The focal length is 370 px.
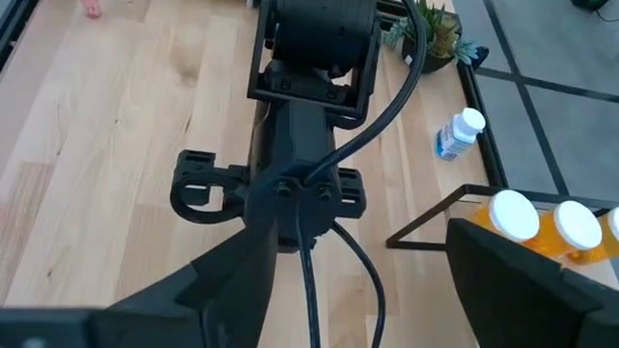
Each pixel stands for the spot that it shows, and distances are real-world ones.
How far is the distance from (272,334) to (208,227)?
14.7cm

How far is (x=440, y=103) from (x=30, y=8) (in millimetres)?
664

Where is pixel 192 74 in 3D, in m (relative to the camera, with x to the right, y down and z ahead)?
(-0.175, -0.149, 0.561)

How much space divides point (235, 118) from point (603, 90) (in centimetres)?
293.1

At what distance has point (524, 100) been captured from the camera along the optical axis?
7.104 ft

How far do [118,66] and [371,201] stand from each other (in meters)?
0.410

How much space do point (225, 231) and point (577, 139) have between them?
239.5 cm

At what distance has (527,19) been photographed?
8.743 ft

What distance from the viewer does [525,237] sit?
298 millimetres

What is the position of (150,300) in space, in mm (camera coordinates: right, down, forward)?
(-26, 21, 62)

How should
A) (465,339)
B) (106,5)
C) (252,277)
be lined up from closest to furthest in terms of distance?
(252,277)
(465,339)
(106,5)

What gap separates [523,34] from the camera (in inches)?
100.15

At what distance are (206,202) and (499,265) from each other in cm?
28.5

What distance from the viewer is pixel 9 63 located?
0.499 metres

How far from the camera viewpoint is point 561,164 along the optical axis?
77.38 inches

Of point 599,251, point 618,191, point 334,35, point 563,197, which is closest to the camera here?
point 334,35

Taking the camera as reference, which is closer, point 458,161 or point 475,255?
point 475,255

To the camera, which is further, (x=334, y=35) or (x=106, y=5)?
(x=106, y=5)

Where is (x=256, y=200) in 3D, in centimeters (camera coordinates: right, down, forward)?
(-3.1, 1.6, 22.3)

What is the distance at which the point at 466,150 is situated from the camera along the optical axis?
2.055 feet

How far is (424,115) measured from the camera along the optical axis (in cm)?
64.2

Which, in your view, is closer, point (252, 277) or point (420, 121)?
point (252, 277)

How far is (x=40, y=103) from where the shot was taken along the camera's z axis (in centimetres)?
48.2
